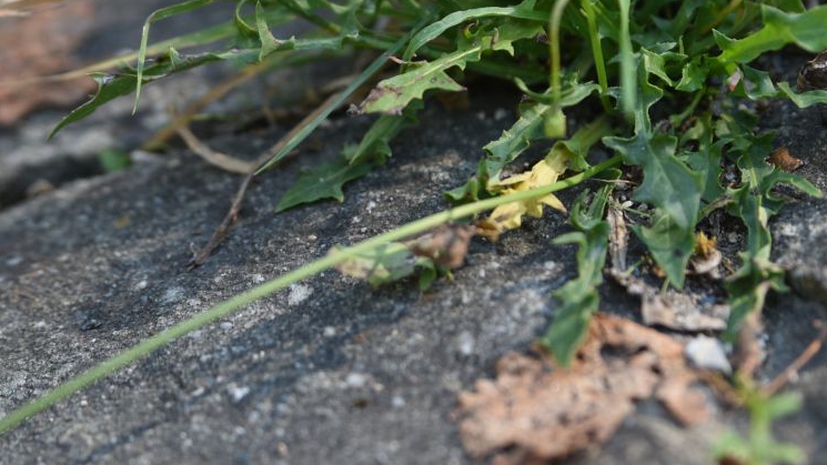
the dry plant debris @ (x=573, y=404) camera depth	0.226 m
